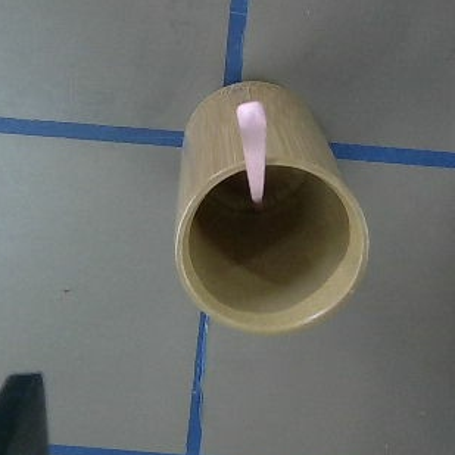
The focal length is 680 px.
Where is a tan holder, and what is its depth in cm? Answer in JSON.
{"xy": [265, 270], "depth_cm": 33.6}
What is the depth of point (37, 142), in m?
0.406
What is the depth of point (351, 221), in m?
0.286
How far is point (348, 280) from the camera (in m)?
0.291
